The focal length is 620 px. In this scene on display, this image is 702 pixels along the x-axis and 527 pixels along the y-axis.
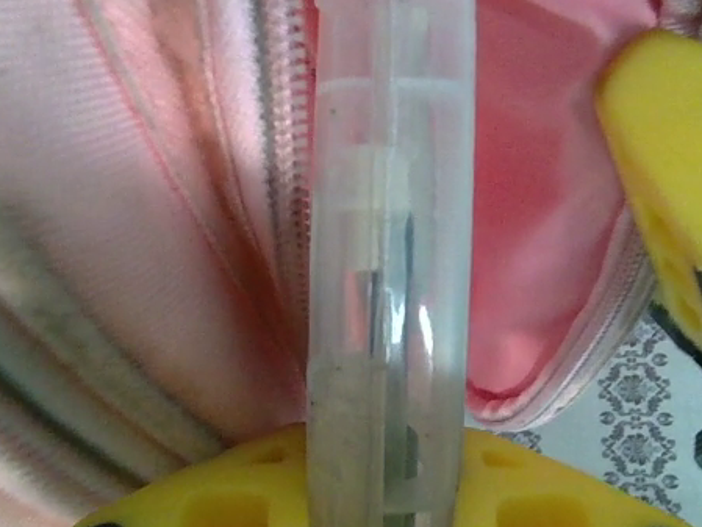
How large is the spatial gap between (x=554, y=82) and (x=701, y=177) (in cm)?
3.0

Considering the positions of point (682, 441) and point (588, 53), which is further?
point (682, 441)

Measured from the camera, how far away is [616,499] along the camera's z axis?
0.069 m

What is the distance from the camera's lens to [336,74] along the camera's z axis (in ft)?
0.231

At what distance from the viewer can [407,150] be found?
0.223 feet

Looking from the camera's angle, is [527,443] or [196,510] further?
[527,443]

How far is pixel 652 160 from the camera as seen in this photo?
3.85 inches

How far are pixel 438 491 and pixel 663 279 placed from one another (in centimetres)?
7.7

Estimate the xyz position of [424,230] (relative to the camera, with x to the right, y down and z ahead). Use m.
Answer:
(0.008, -0.004, 0.069)

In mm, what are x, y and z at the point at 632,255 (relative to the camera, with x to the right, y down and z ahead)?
(58, -2, 124)

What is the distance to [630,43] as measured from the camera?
9.9 centimetres

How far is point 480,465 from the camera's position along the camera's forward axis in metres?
0.078

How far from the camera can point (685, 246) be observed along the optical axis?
0.318 ft

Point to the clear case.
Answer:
(390, 169)

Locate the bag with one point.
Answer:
(91, 169)

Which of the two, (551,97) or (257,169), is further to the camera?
(551,97)

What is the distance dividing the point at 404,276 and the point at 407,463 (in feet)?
0.067

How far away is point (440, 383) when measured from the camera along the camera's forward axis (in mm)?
69
